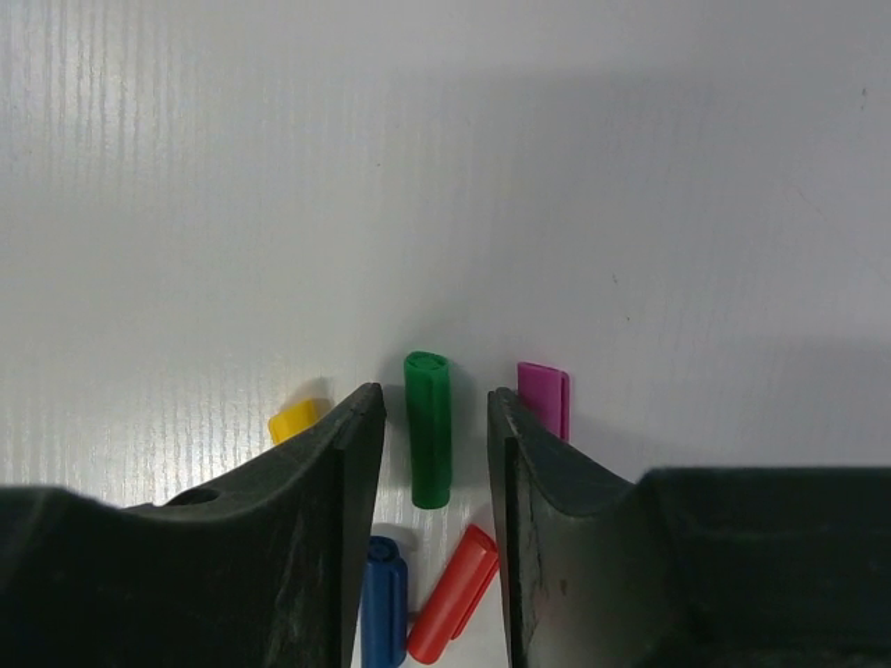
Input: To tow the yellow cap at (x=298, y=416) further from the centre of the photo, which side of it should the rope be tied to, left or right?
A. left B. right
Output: A
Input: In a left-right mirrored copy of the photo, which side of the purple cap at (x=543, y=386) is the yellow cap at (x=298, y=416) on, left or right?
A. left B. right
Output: B
